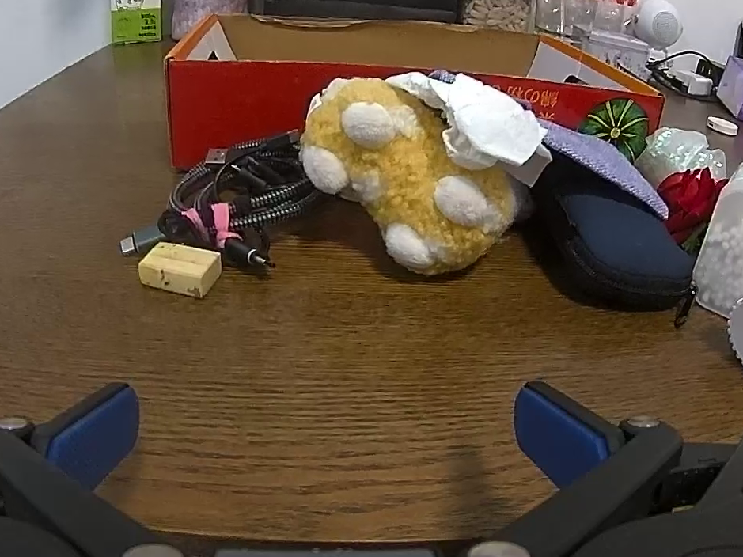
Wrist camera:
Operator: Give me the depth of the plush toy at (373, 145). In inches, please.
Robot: around 9.7 in
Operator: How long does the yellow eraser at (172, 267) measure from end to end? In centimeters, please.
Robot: around 3.6 cm
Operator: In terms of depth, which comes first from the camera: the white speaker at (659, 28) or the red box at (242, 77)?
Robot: the red box
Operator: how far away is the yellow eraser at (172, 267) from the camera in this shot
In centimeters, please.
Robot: around 24.7 cm
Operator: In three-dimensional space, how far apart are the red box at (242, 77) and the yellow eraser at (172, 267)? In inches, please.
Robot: around 5.0 in
